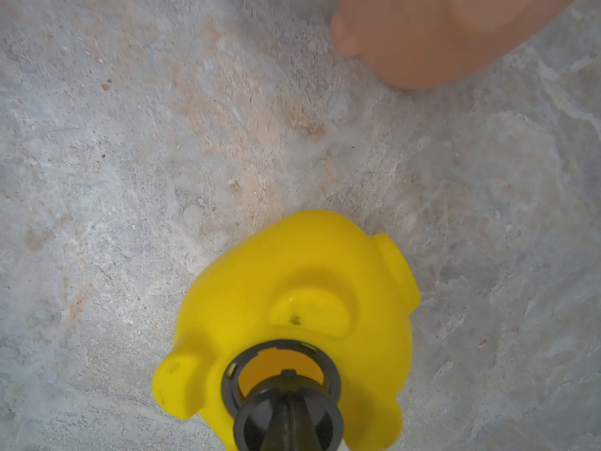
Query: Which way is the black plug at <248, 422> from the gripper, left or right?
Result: I'd say left.
